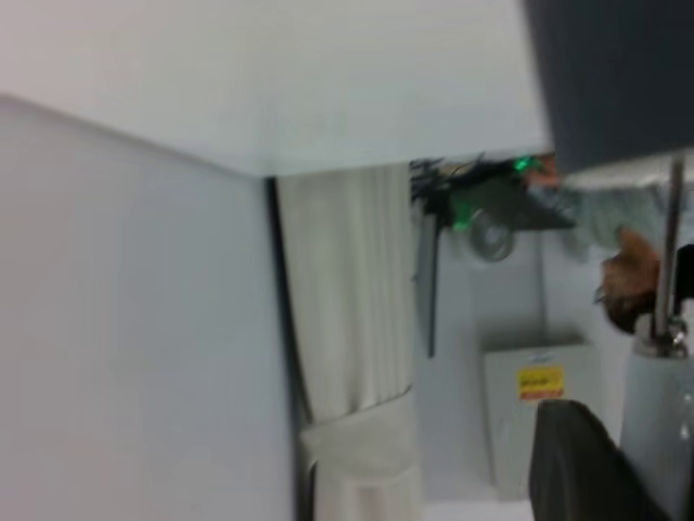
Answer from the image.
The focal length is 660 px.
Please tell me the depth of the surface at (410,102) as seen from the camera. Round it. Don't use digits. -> forty-six centimetres
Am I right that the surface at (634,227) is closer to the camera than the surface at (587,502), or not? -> no
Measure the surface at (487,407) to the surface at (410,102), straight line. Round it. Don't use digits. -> three hundred six centimetres
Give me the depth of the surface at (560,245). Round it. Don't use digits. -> three hundred twenty-five centimetres
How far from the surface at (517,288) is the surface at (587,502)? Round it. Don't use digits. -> three hundred thirty-three centimetres
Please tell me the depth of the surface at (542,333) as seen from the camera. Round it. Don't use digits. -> three hundred twenty-eight centimetres
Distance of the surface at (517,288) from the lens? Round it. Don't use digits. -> three hundred thirty centimetres
